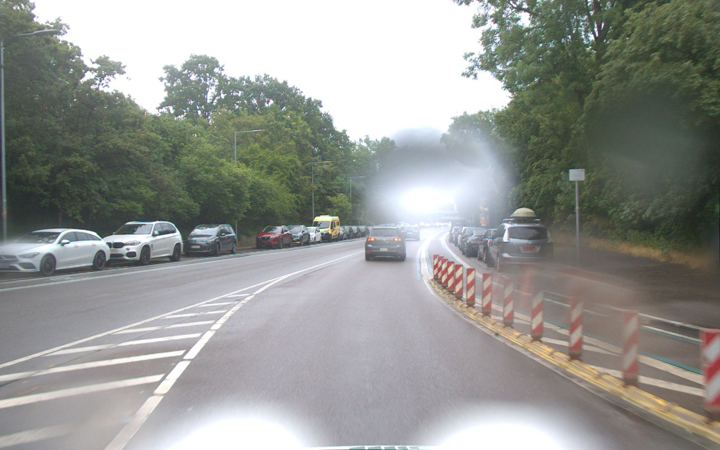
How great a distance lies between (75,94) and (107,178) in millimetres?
4818

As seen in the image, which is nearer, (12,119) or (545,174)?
(12,119)

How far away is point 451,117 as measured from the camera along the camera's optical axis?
213 ft

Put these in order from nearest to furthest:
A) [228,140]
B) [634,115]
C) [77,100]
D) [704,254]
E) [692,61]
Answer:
1. [692,61]
2. [634,115]
3. [704,254]
4. [77,100]
5. [228,140]

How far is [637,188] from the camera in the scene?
19.5m

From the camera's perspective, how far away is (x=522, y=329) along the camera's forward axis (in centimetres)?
764

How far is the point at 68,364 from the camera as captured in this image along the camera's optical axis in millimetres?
6597

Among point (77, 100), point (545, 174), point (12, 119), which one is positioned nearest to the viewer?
point (12, 119)

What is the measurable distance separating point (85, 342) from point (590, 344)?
6.44 metres

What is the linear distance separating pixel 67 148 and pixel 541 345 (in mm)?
26700

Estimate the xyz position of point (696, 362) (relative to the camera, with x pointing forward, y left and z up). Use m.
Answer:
(6.63, -3.62, -1.47)

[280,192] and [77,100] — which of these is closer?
[77,100]

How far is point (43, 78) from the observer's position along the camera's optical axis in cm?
2495

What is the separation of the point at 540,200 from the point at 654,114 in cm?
2925

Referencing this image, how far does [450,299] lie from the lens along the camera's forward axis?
39.9ft

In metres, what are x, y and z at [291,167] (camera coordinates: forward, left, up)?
(57.95, 7.12, 4.92)

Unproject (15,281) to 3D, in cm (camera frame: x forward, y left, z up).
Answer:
(1783, 1032, -167)

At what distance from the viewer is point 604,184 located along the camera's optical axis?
88.5 feet

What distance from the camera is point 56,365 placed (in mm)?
6527

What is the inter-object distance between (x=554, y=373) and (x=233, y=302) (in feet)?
23.0

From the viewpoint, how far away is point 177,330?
8.70m

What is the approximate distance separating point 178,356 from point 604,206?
29.0 m

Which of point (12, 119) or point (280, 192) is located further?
point (280, 192)
